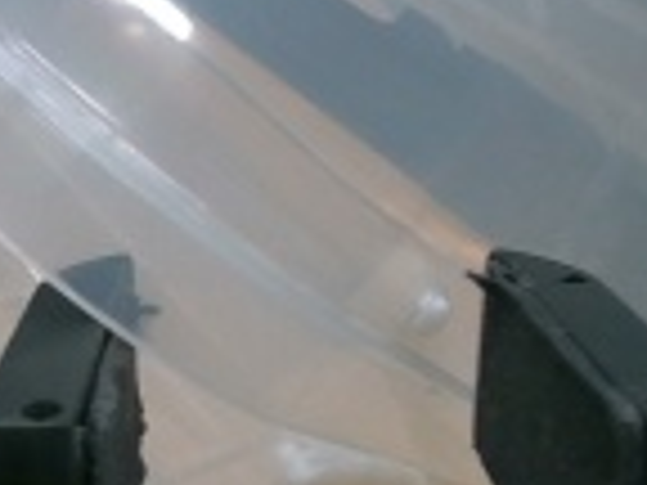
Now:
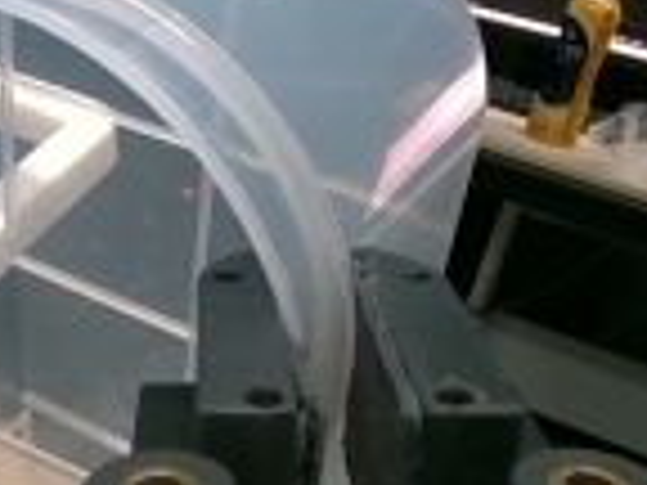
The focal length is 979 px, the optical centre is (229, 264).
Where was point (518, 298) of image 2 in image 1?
out of view
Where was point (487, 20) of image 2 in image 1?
out of view
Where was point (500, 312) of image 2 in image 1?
out of view
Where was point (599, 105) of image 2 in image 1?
out of view
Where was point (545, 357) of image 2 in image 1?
out of view
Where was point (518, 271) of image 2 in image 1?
out of view
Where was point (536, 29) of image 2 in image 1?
out of view
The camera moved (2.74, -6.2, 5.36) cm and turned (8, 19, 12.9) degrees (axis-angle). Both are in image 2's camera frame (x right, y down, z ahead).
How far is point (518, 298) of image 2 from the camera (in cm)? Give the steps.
Same point in image 1: out of view, so can't triangulate
Depth: about 176.1 cm
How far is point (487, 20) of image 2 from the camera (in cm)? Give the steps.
Same point in image 1: out of view, so can't triangulate
Depth: about 151.9 cm
